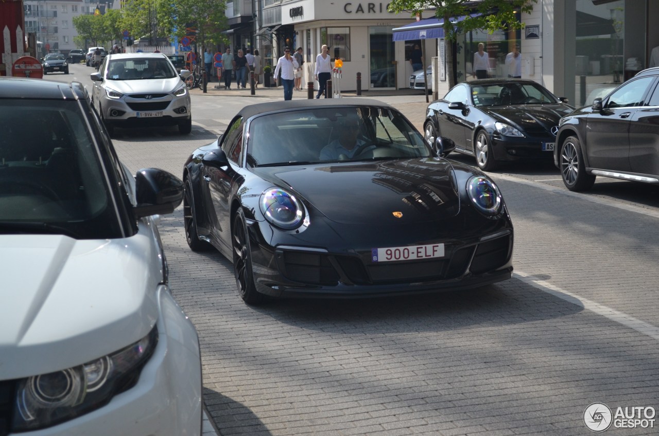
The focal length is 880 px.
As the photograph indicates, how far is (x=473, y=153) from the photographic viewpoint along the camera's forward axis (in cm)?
1371

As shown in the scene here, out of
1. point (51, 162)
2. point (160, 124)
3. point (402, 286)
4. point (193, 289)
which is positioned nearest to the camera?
point (51, 162)

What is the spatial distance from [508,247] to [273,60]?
45504mm

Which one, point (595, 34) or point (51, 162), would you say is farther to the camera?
point (595, 34)

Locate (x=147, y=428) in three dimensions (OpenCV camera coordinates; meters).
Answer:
(-0.48, 0.56, 2.33)

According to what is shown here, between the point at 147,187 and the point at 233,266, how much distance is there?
287cm

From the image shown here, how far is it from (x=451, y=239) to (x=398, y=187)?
0.58 meters

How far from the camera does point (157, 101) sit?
744 inches

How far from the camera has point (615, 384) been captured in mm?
4234

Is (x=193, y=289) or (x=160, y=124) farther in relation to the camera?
(x=160, y=124)

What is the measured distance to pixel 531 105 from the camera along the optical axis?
13.7 metres

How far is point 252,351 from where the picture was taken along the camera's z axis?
4898 mm

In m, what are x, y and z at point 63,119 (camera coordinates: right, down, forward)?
(-1.07, -0.40, 3.52)

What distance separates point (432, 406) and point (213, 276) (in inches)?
124

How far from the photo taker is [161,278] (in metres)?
3.02

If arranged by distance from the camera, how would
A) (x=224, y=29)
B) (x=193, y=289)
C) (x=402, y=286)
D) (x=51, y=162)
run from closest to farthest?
(x=51, y=162), (x=402, y=286), (x=193, y=289), (x=224, y=29)

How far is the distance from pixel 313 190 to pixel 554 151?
657 centimetres

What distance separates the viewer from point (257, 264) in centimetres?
559

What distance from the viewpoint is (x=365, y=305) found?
582 cm

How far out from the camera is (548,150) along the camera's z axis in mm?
12711

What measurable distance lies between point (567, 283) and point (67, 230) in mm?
4249

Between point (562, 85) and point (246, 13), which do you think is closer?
point (562, 85)

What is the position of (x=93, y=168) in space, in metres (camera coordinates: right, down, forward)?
(-0.91, -0.19, 3.38)
